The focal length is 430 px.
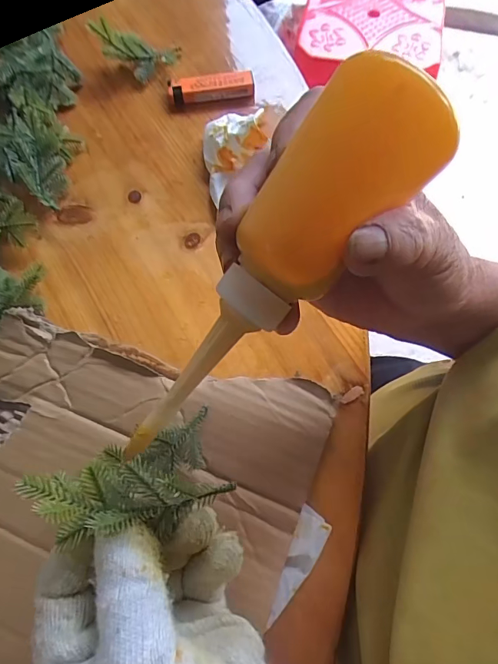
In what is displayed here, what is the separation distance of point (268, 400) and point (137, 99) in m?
0.335

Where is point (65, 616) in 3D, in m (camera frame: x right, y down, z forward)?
(-0.077, 0.120, 0.180)

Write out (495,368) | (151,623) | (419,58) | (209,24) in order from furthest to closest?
(419,58), (209,24), (495,368), (151,623)

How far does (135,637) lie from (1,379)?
20.5 cm

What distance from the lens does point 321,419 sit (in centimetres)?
28.8

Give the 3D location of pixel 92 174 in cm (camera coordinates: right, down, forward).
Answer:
(-14.2, -14.3, 38.8)

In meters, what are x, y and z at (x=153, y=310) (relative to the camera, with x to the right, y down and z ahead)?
(-0.075, -0.017, 0.333)

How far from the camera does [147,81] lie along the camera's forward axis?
1.433 ft

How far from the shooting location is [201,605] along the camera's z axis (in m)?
0.211

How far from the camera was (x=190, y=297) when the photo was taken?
0.336m

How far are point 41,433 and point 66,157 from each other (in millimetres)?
253

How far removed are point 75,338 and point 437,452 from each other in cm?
24.8

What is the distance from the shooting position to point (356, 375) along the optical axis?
1.016 feet

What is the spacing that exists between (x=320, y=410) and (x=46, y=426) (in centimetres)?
18.6

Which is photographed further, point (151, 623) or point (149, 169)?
point (149, 169)

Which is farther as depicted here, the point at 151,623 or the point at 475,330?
the point at 475,330

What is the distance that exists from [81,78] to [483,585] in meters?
0.520

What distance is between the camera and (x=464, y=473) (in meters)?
0.223

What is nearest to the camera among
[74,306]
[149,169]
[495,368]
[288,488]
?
[495,368]

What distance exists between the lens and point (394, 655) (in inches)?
7.59

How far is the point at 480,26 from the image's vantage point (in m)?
1.199

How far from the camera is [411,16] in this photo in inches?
31.57

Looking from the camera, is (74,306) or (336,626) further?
(74,306)
